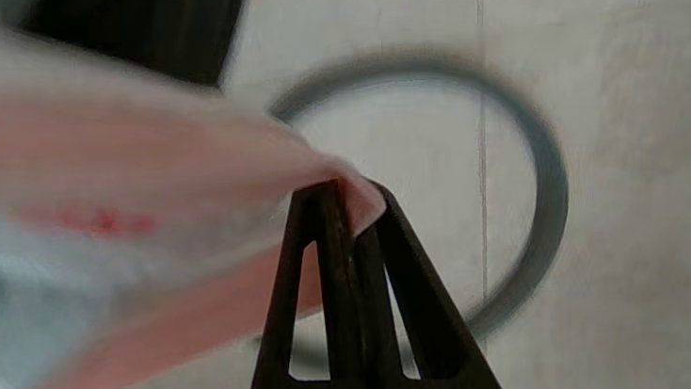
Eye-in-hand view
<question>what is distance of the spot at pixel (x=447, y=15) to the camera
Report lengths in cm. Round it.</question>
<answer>38 cm.</answer>
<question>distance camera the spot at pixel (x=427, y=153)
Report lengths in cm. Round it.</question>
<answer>42 cm.</answer>
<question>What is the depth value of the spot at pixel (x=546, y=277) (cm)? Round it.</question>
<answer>50 cm.</answer>
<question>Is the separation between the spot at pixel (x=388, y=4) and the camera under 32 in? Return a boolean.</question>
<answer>True</answer>
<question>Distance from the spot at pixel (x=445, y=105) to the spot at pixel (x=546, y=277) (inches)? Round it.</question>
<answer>7 in.</answer>
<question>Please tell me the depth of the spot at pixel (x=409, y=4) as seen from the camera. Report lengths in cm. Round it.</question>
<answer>37 cm.</answer>
